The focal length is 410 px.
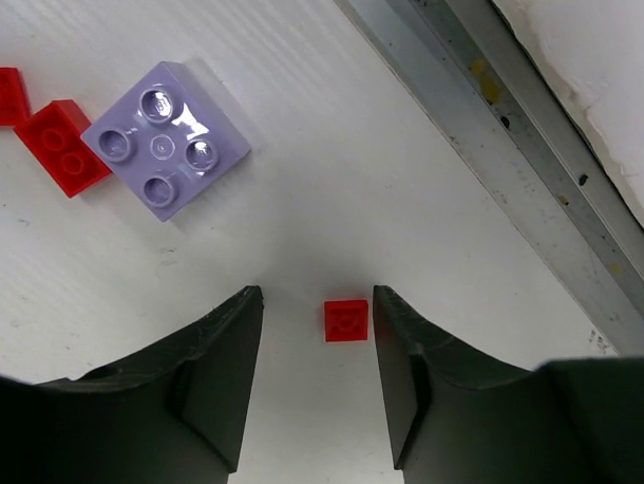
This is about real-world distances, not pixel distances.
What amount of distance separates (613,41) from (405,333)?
0.359ft

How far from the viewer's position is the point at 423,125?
0.435ft

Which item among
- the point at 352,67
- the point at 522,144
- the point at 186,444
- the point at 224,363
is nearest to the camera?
the point at 186,444

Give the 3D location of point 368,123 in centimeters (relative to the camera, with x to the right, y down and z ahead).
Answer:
(1.5, -3.8, 13.2)

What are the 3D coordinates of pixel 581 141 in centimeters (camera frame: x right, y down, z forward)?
(9.6, -3.7, 15.1)

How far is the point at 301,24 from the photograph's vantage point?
12.1 centimetres

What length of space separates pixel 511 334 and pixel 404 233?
0.209ft

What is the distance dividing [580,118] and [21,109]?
6.79 inches

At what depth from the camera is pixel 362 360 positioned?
0.164 meters

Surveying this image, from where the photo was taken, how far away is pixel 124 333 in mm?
156

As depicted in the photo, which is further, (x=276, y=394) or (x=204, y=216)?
(x=276, y=394)

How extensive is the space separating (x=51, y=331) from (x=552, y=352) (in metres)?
0.197

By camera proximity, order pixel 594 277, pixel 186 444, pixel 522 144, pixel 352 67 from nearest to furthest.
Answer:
1. pixel 186 444
2. pixel 352 67
3. pixel 522 144
4. pixel 594 277

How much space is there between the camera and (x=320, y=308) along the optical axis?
6.10 inches

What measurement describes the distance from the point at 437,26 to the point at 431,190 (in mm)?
51

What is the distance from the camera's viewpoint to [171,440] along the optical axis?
6.8 centimetres

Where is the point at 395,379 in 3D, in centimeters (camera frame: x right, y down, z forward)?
(1.7, 3.1, 9.3)

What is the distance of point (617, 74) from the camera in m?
0.125

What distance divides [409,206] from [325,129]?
0.039 m

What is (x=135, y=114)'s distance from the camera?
0.110 m

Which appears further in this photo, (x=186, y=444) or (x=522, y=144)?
(x=522, y=144)

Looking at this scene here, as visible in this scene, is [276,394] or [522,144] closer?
[522,144]

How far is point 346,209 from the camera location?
5.58 inches
